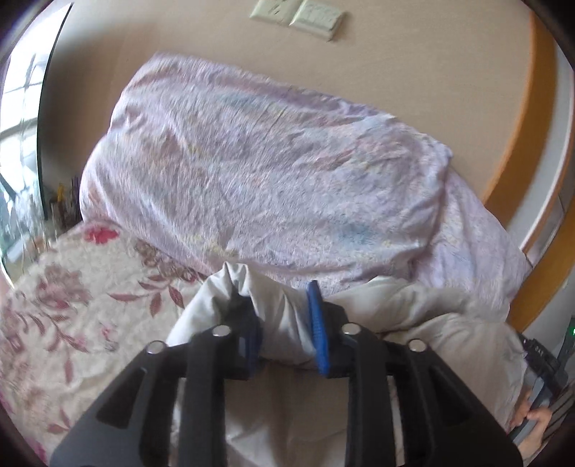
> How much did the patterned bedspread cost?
I can't tell the price of the bedspread from the photo.
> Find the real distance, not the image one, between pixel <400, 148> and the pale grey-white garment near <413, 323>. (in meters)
0.297 m
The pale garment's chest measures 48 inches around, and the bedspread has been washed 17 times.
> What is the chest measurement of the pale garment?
The pale garment's chest measures 48 inches around.
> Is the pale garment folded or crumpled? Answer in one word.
Crumpled
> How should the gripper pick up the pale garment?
Pinch a raised fold of the fabric gently and lift slowly so it doesn't snag or drag the bedding along.
